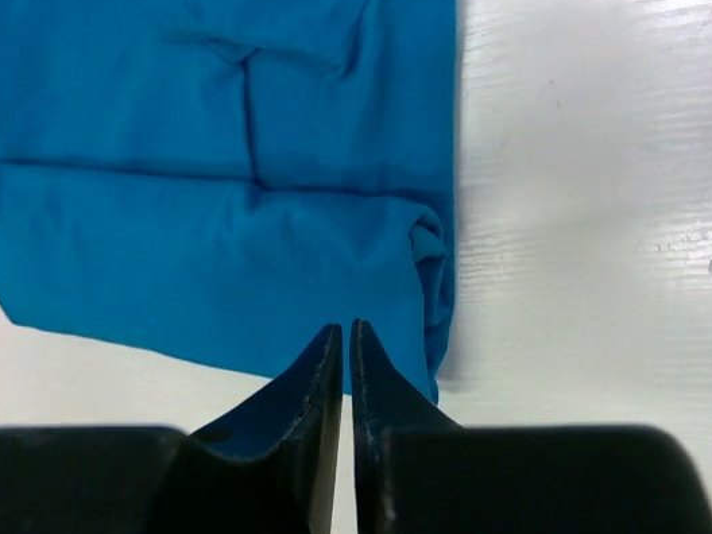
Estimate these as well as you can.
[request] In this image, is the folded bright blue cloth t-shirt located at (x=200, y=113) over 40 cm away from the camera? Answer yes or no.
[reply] no
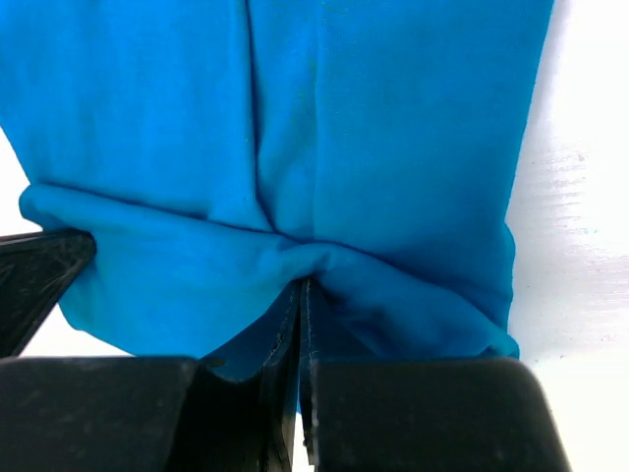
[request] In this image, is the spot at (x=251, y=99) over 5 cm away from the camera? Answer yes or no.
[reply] yes
